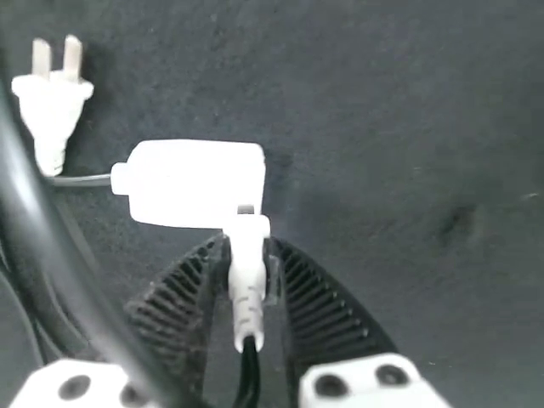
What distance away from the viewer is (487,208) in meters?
0.171

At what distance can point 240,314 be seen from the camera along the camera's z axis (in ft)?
0.382

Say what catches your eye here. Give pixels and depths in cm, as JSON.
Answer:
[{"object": "white plug", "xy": [246, 268], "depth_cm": 12.4}, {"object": "white socket", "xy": [191, 184], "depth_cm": 14.3}]

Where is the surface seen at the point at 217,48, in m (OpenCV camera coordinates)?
(-0.018, -0.055, 0.142)

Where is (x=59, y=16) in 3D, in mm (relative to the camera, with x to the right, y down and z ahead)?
(-73, -64, 136)

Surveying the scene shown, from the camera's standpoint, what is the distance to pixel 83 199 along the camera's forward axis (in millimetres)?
165

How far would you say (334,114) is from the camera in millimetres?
153

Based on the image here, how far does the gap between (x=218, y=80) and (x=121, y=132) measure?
0.044 meters

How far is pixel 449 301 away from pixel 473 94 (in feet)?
0.331

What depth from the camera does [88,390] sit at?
7.2cm

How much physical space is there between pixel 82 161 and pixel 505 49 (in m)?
0.169

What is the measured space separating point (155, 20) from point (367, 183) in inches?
4.08

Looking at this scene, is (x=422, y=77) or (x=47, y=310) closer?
(x=422, y=77)

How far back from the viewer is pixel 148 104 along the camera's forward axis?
5.88 inches

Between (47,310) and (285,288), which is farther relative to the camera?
(47,310)

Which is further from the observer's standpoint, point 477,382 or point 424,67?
point 477,382

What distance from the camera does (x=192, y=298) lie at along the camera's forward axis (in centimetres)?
10.1

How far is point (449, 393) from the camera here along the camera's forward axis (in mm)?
219
